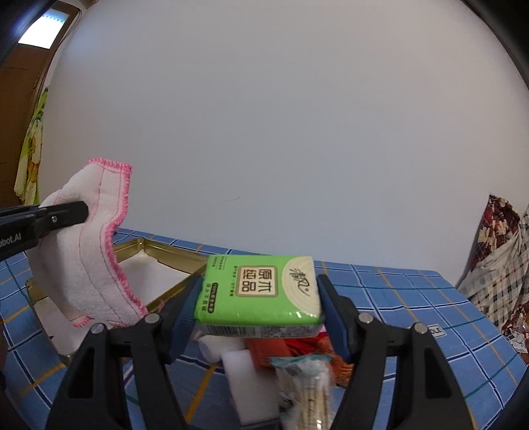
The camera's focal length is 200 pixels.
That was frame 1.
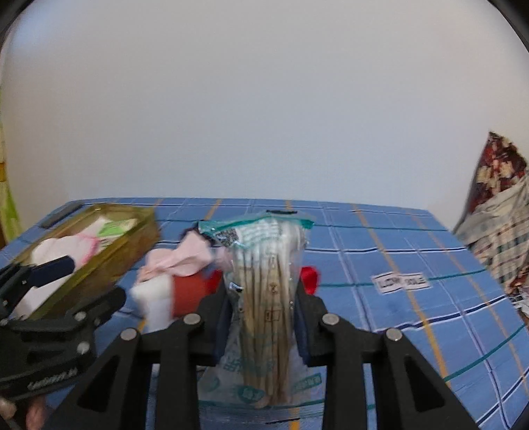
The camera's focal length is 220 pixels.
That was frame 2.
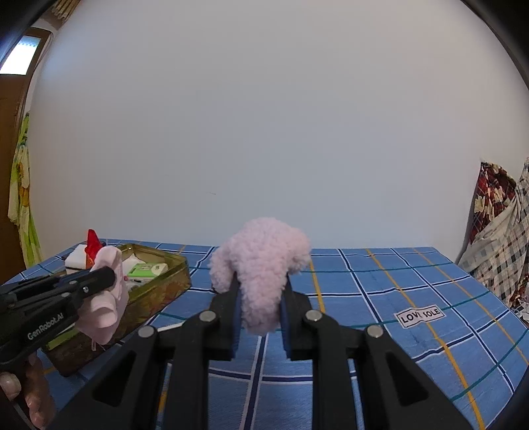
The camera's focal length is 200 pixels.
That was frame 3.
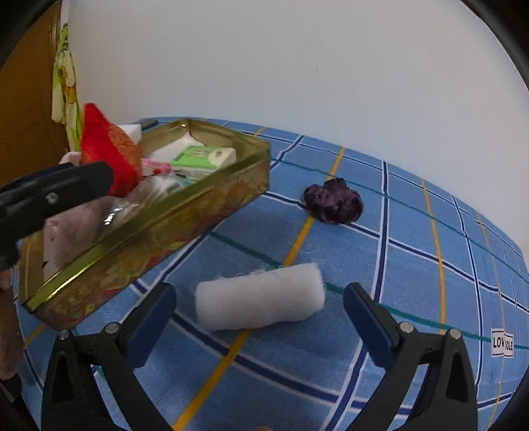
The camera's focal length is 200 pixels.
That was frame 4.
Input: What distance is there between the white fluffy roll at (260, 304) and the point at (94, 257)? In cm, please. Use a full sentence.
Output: The 3D distance between the white fluffy roll at (260, 304) and the point at (94, 257) comes to 11.8 centimetres.
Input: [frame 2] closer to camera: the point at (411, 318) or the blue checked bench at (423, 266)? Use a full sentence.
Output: For the point at (411, 318) versus the blue checked bench at (423, 266), closer to the camera is the point at (411, 318).
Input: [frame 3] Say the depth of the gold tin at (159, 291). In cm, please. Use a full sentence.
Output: The camera sees the gold tin at (159, 291) at a depth of 25.1 centimetres.
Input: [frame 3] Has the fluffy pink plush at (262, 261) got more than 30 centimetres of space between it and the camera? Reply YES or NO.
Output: NO
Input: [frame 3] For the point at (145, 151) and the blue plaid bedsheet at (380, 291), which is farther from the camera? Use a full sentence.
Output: Of the point at (145, 151) and the blue plaid bedsheet at (380, 291), the camera is farther from the point at (145, 151).
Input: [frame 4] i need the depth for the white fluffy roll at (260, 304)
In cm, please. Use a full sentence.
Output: The white fluffy roll at (260, 304) has a depth from the camera of 11.4 centimetres.
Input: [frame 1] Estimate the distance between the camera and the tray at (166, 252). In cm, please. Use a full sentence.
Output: The camera depth at the tray at (166, 252) is 37.5 centimetres.
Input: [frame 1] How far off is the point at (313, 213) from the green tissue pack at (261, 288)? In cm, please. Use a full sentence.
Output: In the real scene, the green tissue pack at (261, 288) and the point at (313, 213) are separated by 40.6 centimetres, point to point.
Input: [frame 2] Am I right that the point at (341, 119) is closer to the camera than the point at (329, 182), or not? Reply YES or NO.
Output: YES
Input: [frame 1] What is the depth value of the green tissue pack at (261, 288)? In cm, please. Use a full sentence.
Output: The camera depth at the green tissue pack at (261, 288) is 10.1 centimetres.
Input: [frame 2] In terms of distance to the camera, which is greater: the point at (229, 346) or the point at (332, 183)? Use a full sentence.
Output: Comparing the point at (229, 346) with the point at (332, 183), the object at greater depth is the point at (332, 183).
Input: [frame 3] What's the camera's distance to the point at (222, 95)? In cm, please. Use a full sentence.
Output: The z-distance from the camera to the point at (222, 95) is 42.1 centimetres.
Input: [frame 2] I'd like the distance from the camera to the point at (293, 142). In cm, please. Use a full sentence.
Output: The range from the camera to the point at (293, 142) is 44.7 centimetres.
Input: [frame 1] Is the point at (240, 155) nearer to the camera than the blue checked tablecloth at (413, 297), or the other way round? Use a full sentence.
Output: Out of the blue checked tablecloth at (413, 297) and the point at (240, 155), closest to the camera is the blue checked tablecloth at (413, 297).
